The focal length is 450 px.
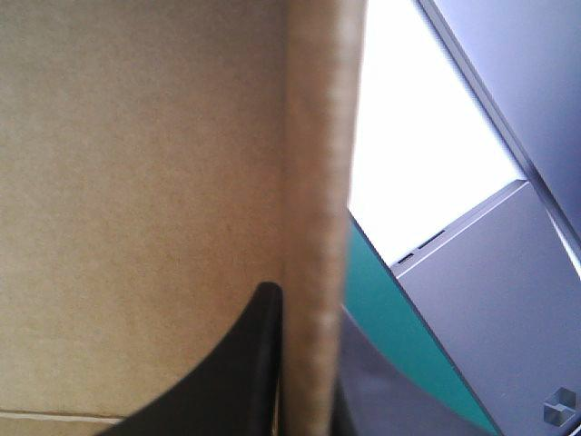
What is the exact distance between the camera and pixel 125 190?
15.1 centimetres

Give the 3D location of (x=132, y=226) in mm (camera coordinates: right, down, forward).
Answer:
(-54, 10, 155)

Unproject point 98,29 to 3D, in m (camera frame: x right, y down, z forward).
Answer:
(-0.057, -0.050, 0.136)

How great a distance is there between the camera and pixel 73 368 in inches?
6.82

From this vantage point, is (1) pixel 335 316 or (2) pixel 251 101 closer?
(1) pixel 335 316

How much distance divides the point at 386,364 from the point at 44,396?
0.153 meters

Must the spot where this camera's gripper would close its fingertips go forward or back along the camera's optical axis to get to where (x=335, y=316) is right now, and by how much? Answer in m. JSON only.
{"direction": "back", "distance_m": 0.024}

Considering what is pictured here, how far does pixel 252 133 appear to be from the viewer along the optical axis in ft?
0.481

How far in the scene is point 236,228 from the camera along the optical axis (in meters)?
0.156

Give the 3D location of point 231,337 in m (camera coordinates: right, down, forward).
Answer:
(-0.012, 0.028, 0.089)

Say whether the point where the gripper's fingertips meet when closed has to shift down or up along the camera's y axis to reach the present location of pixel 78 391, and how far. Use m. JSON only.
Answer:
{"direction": "down", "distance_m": 0.043}

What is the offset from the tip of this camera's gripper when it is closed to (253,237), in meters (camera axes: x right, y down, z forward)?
(-0.014, -0.018, 0.034)

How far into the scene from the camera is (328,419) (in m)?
0.066

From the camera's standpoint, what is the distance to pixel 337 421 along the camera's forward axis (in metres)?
0.063

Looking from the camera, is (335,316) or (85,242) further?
(85,242)

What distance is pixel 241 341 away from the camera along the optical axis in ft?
0.287

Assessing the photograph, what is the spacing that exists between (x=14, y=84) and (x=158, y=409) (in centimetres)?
11.8

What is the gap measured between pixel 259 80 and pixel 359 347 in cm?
8.9

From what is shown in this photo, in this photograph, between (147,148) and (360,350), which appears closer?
(360,350)

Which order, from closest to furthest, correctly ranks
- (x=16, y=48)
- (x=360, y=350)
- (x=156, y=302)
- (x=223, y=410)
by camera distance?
(x=223, y=410), (x=360, y=350), (x=16, y=48), (x=156, y=302)

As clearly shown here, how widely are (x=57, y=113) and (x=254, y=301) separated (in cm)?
9.1

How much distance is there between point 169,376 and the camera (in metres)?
0.172

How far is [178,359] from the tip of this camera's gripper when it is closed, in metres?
0.072

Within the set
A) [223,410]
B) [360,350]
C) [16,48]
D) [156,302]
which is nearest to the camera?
[223,410]

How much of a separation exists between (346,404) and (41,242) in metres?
0.130

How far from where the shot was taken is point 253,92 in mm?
143

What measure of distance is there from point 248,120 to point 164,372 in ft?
0.334
